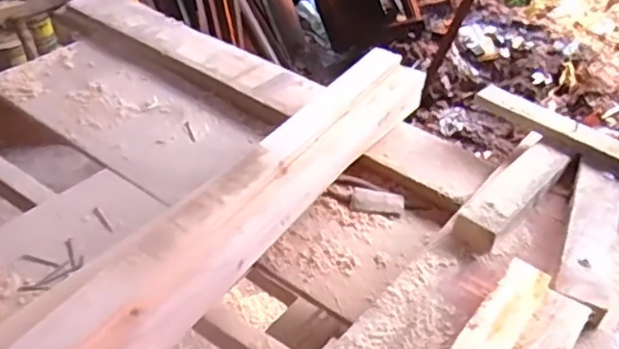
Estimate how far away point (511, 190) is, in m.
0.804
